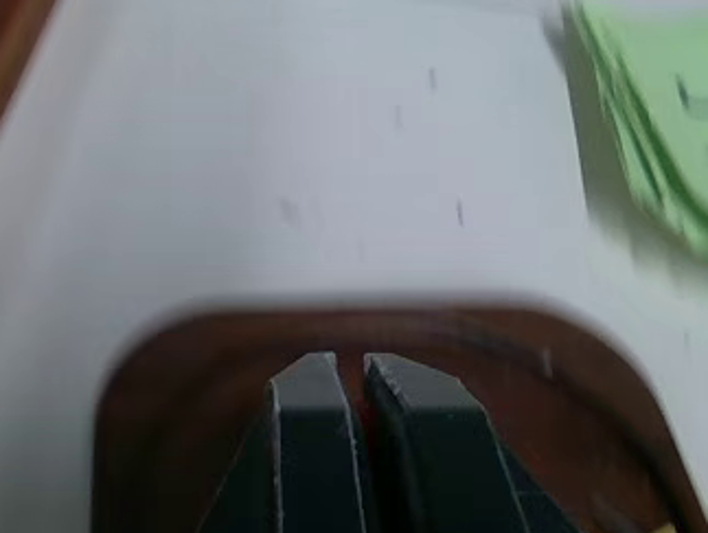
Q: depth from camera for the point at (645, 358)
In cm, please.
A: 16.5 cm.
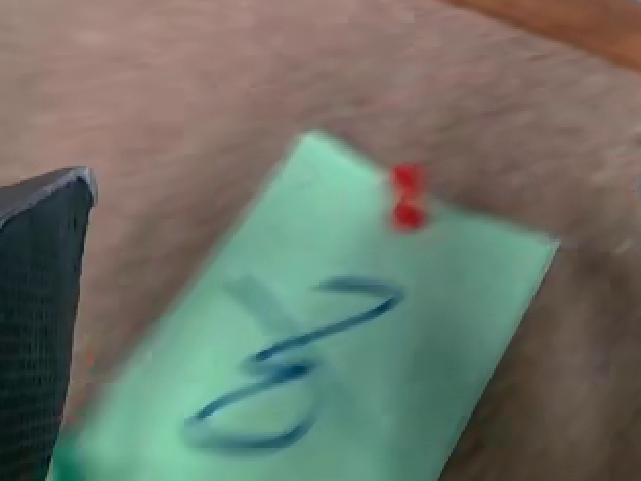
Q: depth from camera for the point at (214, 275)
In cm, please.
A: 14.8 cm.
